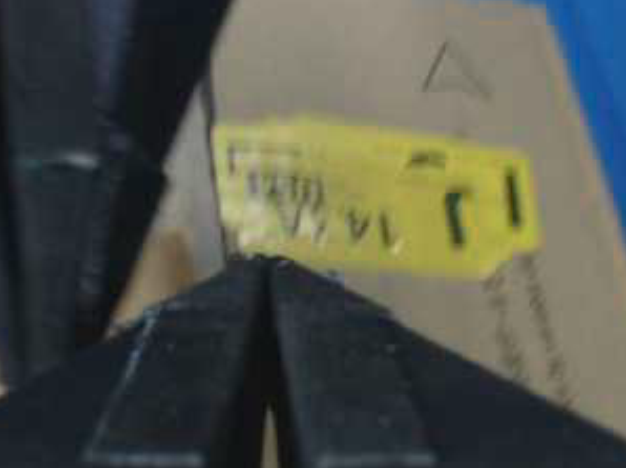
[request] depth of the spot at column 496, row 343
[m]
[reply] I'd say 0.236 m.
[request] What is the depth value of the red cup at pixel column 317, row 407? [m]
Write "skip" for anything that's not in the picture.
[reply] skip
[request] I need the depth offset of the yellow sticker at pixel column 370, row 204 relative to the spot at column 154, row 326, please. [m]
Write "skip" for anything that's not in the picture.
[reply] Around 0.120 m deeper.
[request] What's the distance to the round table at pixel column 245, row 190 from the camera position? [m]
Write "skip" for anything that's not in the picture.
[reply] skip
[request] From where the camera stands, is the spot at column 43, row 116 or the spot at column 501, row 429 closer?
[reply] It looks like the spot at column 501, row 429 is nearer.
